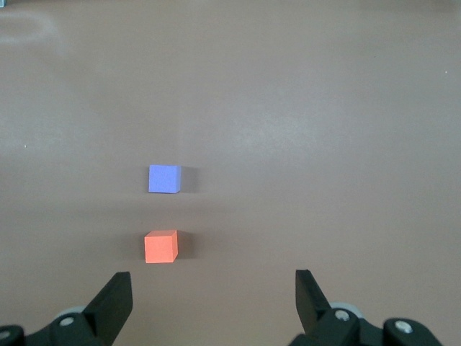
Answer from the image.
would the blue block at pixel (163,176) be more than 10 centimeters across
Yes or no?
no

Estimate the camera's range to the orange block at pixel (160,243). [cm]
62.5 centimeters

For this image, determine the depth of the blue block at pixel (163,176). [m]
0.619 meters

